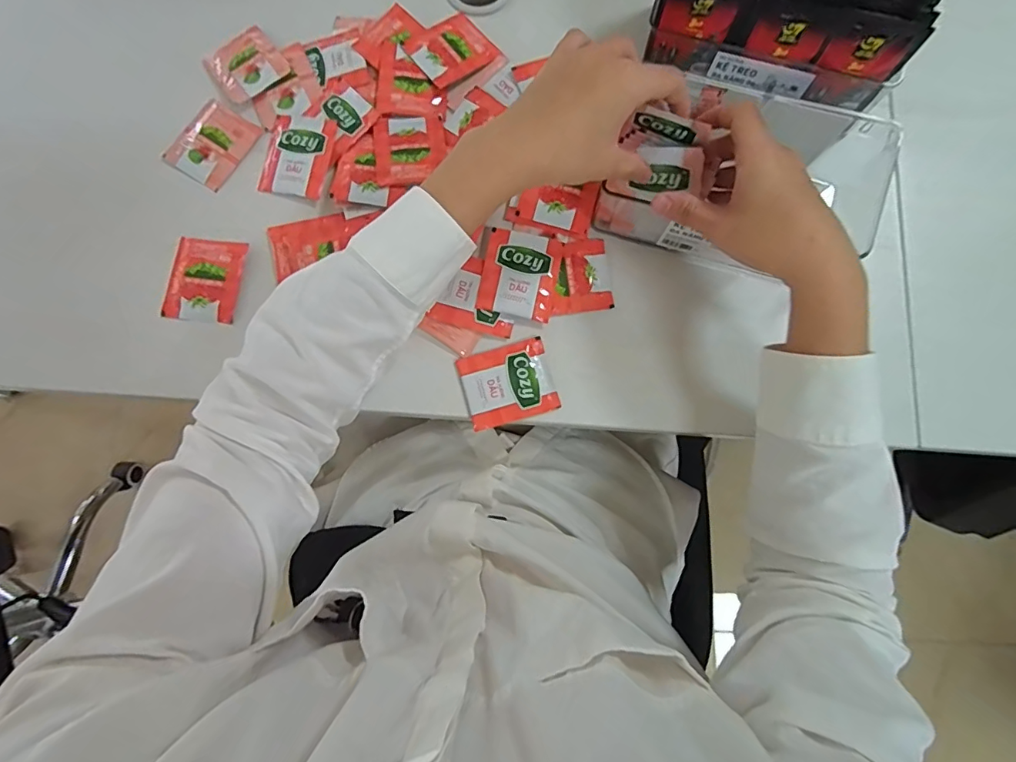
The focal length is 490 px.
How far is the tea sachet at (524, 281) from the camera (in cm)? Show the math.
Edge pixels: (528, 233), (513, 319)
Actual size ≈ 7.6 cm
Apparent size = sqrt((528 - 513)^2 + (319 - 233)^2) = 87 px
Depth = focal length * actual size / apparent size = 490 * 7.6 / 87 = 42.8 cm
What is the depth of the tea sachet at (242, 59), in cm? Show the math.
Edge pixels: (219, 89), (277, 48)
Actual size ≈ 6.8 cm
Apparent size = sqrt((277 - 219)^2 + (89 - 48)^2) = 71 px
Depth = focal length * actual size / apparent size = 490 * 6.8 / 71 = 46.9 cm
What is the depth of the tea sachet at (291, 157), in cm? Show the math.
Edge pixels: (319, 113), (296, 198)
Actual size ≈ 8.1 cm
Apparent size = sqrt((319 - 296)^2 + (198 - 113)^2) = 88 px
Depth = focal length * actual size / apparent size = 490 * 8.1 / 88 = 45.1 cm
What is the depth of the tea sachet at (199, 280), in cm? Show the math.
Edge pixels: (213, 240), (196, 320)
Actual size ≈ 7.3 cm
Apparent size = sqrt((213 - 196)^2 + (320 - 240)^2) = 82 px
Depth = focal length * actual size / apparent size = 490 * 7.3 / 82 = 43.6 cm
